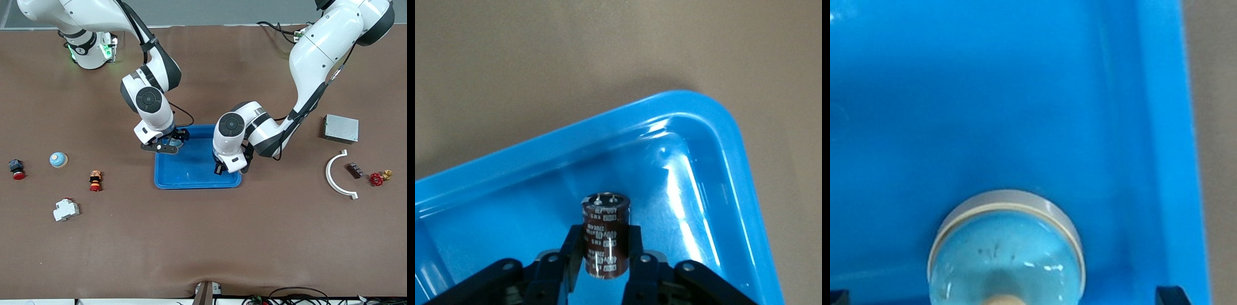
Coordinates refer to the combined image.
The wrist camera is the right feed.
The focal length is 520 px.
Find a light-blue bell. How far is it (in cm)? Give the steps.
Pixel: (1007, 270)
Edges: (929, 282), (1084, 267)
Apparent span = √((1084 - 929)² + (282 - 267)²) = 156 px
Physical span ≈ 6.0 cm
Depth = focal length · physical span / apparent span = 520 · 6.0 / 156 = 20.0 cm
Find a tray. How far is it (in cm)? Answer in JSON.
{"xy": [1174, 52], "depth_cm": 17.2}
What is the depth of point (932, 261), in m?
0.203
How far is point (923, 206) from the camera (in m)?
0.216
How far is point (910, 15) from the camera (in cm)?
19.9
